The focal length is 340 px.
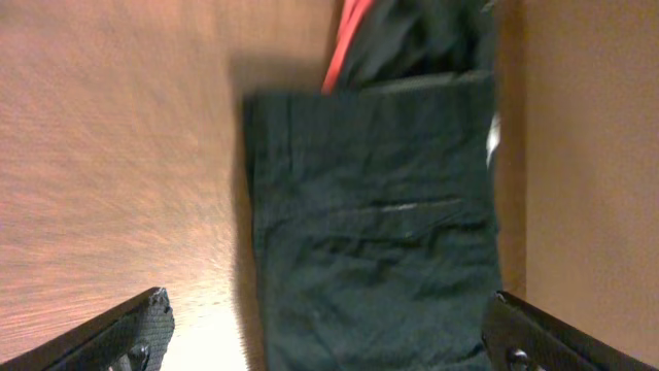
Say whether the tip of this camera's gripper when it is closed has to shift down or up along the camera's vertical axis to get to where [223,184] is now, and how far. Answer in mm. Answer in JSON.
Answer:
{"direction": "up", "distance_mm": 34}

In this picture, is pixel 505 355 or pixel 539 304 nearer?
pixel 505 355

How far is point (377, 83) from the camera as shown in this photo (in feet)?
0.94

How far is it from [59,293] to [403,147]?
26.2cm

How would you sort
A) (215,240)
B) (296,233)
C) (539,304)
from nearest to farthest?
(215,240) < (296,233) < (539,304)

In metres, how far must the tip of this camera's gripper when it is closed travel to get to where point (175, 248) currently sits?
0.16

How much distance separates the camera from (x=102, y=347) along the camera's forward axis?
6.7 cm

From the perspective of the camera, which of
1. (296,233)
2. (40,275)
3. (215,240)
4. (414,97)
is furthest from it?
(414,97)

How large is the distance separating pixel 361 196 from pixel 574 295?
34.8cm

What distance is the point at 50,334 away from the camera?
186 millimetres

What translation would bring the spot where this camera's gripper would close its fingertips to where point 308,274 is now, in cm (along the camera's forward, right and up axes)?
(16.7, -1.4, -3.6)

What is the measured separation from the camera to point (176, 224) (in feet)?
0.73

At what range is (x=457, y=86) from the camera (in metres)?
0.31

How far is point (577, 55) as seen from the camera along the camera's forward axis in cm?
42.0

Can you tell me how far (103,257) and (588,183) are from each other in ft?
1.67

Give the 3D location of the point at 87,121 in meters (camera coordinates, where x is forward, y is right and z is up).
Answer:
(0.195, -0.141, 0.037)

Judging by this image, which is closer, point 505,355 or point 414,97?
point 505,355

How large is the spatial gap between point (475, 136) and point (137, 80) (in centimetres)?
28.3

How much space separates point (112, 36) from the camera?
7.96 inches

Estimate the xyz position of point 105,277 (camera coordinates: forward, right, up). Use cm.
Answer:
(20.0, -13.3, -5.6)

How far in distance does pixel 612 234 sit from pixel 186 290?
0.46 m

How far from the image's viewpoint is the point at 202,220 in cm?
23.0

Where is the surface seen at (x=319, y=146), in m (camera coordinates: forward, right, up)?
(0.263, -0.005, 0.029)

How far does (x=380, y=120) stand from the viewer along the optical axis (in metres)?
0.28

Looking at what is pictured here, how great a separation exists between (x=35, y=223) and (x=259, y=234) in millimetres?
130

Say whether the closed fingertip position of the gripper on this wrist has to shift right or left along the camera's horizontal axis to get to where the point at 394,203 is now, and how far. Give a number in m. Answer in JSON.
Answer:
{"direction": "right", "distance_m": 0.060}

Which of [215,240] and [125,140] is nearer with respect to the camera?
[125,140]
